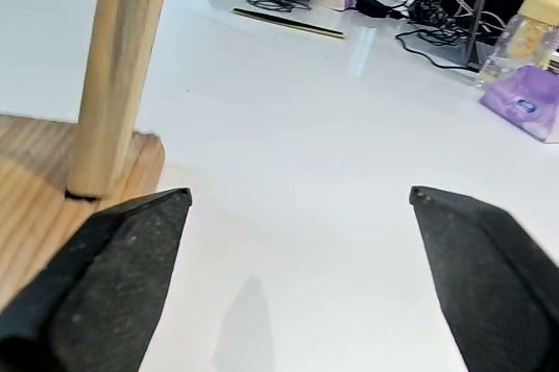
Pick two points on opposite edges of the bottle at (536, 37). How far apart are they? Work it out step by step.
Real size ≈ 8.3 cm
Edge pixels: (509, 20), (555, 49)
Size in the image = √((555 − 509)² + (49 − 20)²) = 54 px
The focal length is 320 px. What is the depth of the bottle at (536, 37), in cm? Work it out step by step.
Depth = focal length × real size ÷ size in the image = 320 × 8.3 ÷ 54 = 49.2 cm
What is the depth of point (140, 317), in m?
0.073
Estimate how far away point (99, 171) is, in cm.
14.3
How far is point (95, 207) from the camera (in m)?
0.144
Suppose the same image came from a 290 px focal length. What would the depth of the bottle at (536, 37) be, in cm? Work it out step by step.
Depth = focal length × real size ÷ size in the image = 290 × 8.3 ÷ 54 = 44.6 cm
